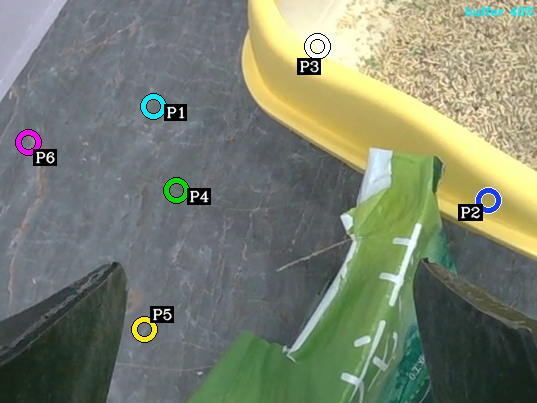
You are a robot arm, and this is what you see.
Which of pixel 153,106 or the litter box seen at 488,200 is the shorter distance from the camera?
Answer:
litter box seen at 488,200
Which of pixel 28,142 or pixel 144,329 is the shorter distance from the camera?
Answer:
pixel 144,329
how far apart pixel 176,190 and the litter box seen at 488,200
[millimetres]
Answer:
282
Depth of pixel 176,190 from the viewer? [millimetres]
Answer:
502
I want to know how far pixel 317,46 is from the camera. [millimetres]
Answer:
496
